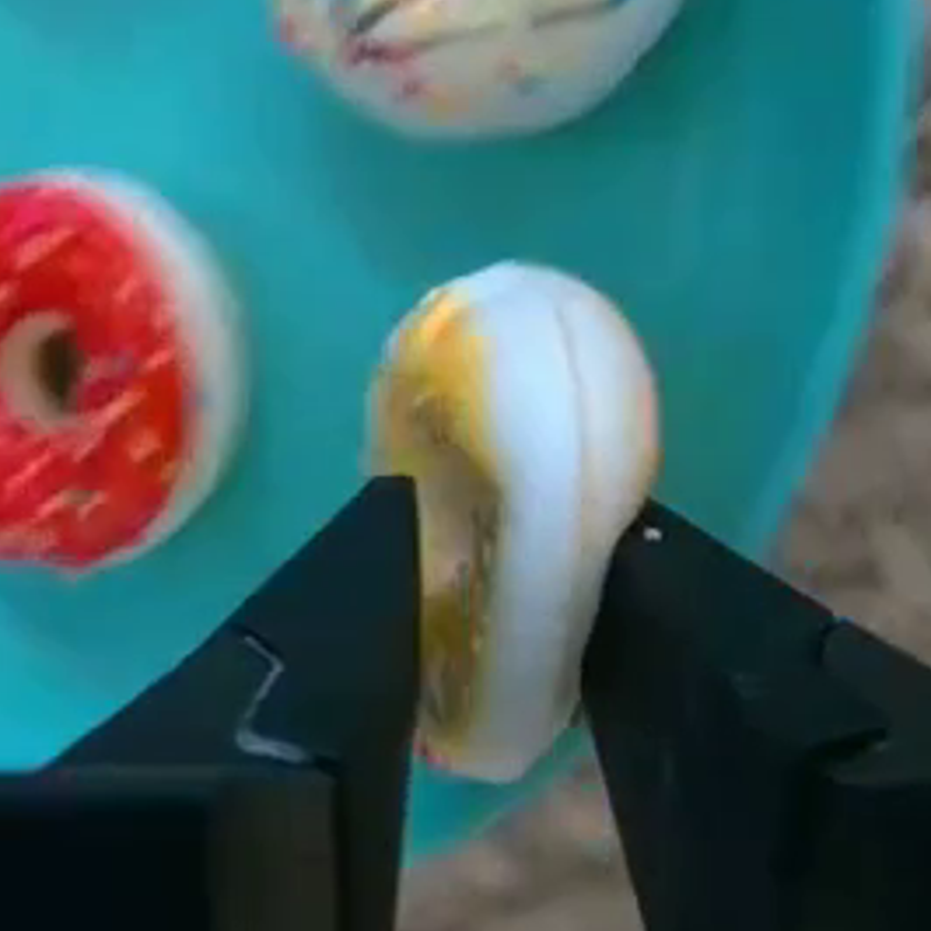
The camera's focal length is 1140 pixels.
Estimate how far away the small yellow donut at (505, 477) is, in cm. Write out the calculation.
True span ≈ 4.5 cm
Opposite edges: (516, 267), (516, 778)
Span in the image = 778 − 267 = 511 px
Distance from the camera = focal length × true span / span in the image = 1140 × 4.5 / 511 = 10.0 cm
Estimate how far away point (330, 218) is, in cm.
14.6
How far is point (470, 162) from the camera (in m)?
0.138
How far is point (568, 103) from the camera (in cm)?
12.3
